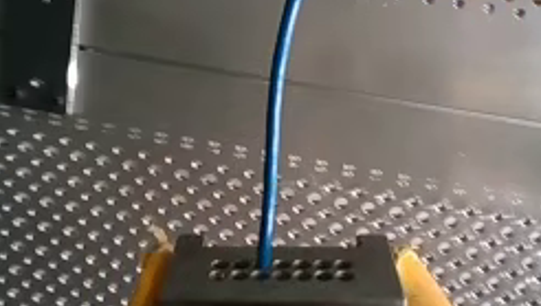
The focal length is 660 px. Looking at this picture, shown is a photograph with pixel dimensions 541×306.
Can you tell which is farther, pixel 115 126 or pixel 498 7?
pixel 115 126

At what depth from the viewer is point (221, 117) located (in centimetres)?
47.9

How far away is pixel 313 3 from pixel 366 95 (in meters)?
0.073

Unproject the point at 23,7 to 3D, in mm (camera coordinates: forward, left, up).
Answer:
(475, 175, 102)

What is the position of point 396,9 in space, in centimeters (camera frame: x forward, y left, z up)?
(45.1, -8.5, 9.6)

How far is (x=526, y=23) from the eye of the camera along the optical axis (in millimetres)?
444

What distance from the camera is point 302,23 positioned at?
0.460 metres

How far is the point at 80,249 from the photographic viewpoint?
51.1 centimetres

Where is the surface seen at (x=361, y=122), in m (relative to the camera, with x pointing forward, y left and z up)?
(0.468, -0.064, 0.022)

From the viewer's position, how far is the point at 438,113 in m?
0.461

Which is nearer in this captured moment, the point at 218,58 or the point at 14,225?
the point at 218,58

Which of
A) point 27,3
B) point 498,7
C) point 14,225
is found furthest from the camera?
point 14,225

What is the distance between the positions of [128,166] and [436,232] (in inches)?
9.15

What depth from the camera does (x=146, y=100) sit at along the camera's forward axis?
1.581 feet

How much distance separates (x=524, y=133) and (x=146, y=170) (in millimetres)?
271

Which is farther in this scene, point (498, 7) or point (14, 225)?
point (14, 225)

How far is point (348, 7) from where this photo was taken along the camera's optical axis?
1.491 ft

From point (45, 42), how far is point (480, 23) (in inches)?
11.91

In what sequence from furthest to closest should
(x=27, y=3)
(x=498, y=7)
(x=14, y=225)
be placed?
(x=14, y=225)
(x=27, y=3)
(x=498, y=7)

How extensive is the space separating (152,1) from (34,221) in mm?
192

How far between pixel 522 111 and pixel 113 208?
0.303 meters

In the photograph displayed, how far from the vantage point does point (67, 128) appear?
0.493 metres

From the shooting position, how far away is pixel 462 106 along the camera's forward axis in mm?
459
